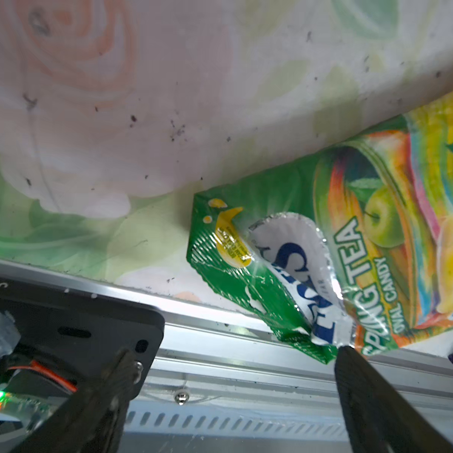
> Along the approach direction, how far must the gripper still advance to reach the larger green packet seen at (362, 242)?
26 mm
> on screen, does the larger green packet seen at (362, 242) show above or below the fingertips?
above
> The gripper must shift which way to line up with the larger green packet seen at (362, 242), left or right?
right
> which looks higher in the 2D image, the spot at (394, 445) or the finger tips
the finger tips
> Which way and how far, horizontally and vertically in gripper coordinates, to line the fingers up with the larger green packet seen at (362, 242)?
53 mm to the right and 33 mm up
